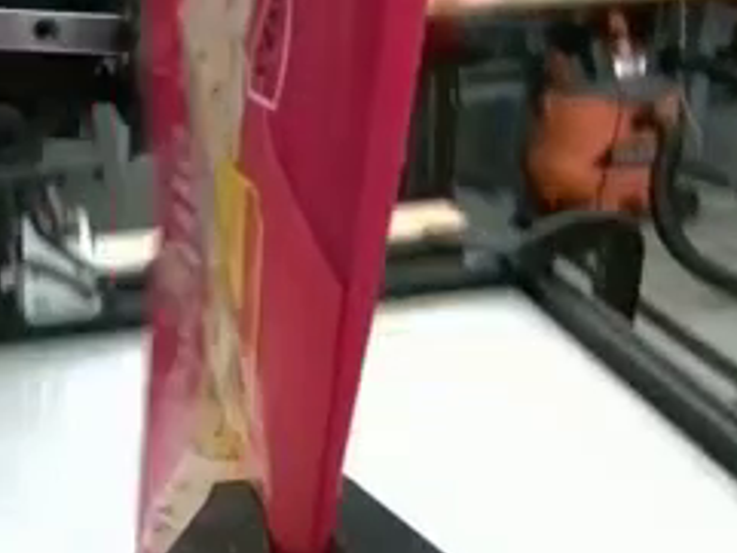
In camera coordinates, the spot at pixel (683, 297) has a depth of 108.0 in.
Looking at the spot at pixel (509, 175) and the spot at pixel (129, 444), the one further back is the spot at pixel (509, 175).
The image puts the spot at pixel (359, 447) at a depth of 19.8 in.
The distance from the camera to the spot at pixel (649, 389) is 21.8 in.
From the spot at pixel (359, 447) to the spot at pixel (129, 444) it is 4.6 in.
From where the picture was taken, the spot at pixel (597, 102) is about 116.7 in away.
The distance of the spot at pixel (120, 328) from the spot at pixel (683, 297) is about 91.7 in.
